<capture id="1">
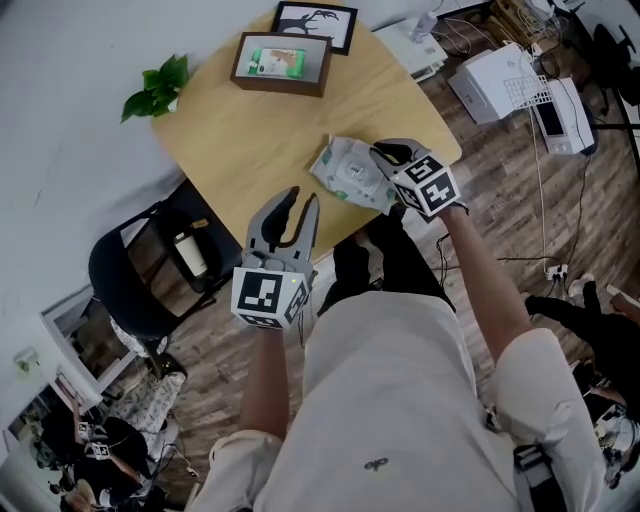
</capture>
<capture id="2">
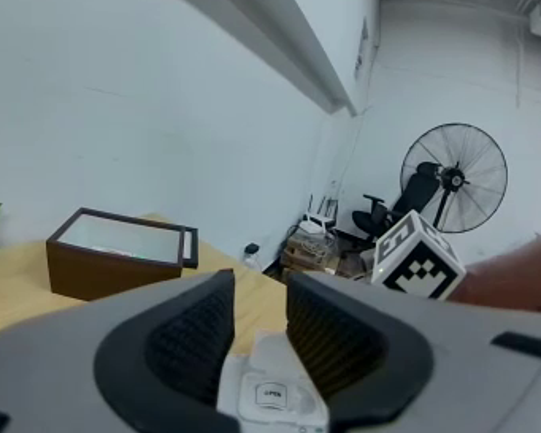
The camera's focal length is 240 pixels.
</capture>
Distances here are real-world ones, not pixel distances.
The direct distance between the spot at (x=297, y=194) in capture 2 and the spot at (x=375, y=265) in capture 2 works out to 164.2 cm.
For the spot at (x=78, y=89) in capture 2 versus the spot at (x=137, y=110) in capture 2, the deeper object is the spot at (x=137, y=110) in capture 2.
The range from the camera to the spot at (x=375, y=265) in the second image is 23.7 cm.
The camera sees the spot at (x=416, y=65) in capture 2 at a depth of 206.0 cm.
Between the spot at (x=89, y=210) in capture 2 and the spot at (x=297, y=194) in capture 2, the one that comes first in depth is the spot at (x=89, y=210) in capture 2.
